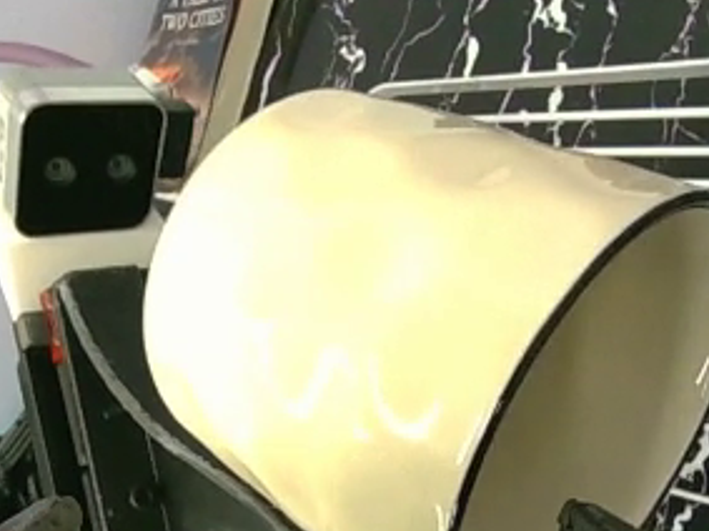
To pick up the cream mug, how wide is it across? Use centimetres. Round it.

roughly 11 cm

